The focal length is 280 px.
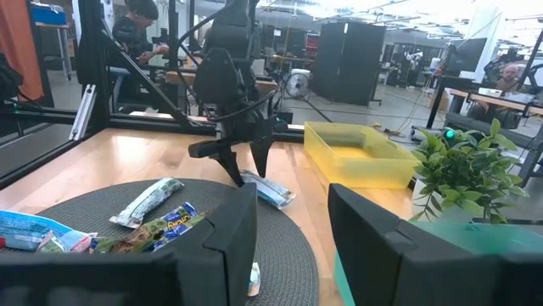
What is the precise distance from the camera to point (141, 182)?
18.43 inches

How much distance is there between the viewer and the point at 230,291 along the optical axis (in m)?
0.060

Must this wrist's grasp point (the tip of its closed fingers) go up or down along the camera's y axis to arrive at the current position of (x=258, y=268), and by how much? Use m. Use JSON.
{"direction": "down", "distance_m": 0.111}

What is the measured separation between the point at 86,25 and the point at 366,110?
4968 millimetres

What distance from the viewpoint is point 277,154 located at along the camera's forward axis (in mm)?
672

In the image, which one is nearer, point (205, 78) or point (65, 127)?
point (205, 78)

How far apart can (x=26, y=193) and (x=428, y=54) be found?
5412 millimetres

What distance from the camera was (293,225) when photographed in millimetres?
407

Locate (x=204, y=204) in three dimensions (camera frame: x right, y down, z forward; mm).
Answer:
(-102, 82, 428)

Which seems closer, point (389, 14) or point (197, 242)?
point (197, 242)

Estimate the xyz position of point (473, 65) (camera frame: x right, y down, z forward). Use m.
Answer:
(2.435, -1.037, 3.275)

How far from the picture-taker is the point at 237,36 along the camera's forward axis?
1.460 feet

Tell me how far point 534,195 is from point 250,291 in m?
3.401

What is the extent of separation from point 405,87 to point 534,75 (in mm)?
2060

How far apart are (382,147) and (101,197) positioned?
1.972ft

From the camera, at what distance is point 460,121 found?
3.138 metres

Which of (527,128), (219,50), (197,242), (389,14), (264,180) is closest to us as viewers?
(197,242)

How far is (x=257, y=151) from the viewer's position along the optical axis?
0.514m

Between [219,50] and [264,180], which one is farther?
[264,180]

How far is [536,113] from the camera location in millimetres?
2359

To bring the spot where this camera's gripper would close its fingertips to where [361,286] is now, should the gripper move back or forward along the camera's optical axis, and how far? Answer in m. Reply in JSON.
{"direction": "back", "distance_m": 0.031}

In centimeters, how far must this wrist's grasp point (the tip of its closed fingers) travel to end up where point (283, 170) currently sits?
47.8

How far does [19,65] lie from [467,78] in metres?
4.789

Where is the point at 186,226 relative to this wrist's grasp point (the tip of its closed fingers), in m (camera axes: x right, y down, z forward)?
(-0.114, 0.074, 0.228)

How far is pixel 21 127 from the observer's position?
70.6 cm

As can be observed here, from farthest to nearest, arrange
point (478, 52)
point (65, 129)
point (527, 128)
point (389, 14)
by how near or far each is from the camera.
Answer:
point (389, 14)
point (478, 52)
point (527, 128)
point (65, 129)

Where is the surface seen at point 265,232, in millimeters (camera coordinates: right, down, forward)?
(-6, 113, 384)
